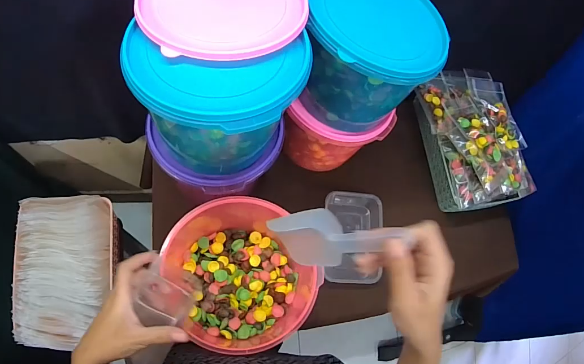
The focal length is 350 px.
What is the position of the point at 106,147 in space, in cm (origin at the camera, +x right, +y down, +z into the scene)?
(-49.4, -9.0, 83.1)

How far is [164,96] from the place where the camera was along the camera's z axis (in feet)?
1.042

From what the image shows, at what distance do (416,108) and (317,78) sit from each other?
0.431 metres

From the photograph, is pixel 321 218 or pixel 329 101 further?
pixel 329 101

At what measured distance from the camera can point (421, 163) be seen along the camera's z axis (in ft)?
2.480

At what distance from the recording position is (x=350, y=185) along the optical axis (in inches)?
28.36

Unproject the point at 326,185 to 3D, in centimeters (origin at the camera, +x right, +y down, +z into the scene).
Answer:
(7.2, 0.7, 71.0)

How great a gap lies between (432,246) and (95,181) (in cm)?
105.4

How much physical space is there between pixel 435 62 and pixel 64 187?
3.799ft

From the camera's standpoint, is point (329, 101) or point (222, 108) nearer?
point (222, 108)

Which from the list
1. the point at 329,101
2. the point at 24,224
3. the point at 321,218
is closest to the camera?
the point at 321,218

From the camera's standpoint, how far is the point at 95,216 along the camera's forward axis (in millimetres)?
589

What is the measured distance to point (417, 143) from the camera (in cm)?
77.1

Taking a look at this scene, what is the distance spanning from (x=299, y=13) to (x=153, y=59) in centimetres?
17.6

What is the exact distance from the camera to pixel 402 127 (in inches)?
30.81

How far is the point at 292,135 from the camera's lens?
0.652 m

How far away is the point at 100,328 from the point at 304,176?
491 mm

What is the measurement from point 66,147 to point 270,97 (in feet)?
2.434

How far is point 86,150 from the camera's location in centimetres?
82.2

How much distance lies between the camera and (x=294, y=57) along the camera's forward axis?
0.355 meters

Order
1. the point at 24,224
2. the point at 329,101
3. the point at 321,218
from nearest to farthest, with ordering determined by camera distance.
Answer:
the point at 321,218 → the point at 329,101 → the point at 24,224

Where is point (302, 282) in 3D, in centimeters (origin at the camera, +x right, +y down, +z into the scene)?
(2.0, 15.2, 51.4)
